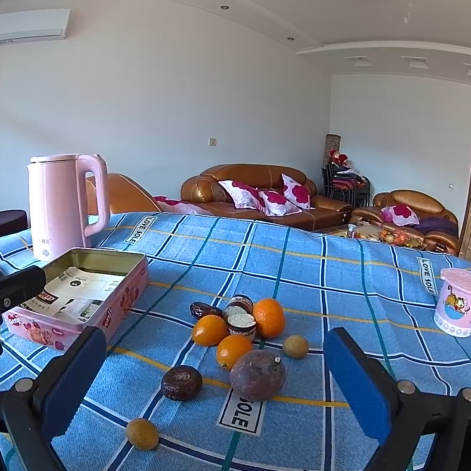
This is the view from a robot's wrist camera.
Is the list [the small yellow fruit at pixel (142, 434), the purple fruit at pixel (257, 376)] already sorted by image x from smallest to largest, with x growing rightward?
Yes.
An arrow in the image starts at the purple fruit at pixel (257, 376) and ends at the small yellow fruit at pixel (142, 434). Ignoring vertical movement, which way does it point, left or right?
Left.
